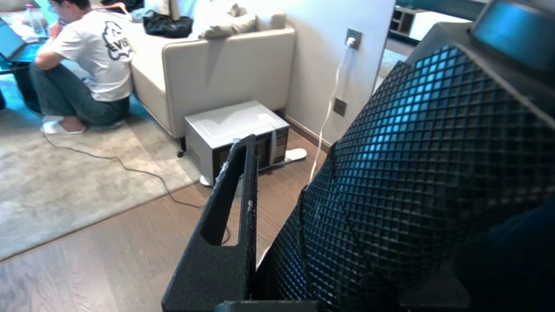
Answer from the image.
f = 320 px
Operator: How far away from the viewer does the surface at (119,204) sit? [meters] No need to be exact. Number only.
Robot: 1.61
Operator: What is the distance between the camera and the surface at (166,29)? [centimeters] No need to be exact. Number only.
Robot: 237
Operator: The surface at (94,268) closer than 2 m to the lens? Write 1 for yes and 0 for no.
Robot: 1
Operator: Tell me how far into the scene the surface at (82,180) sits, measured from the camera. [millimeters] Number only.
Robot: 1733
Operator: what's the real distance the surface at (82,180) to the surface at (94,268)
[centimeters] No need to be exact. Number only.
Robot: 63
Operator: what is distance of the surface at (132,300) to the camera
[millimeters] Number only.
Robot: 1217
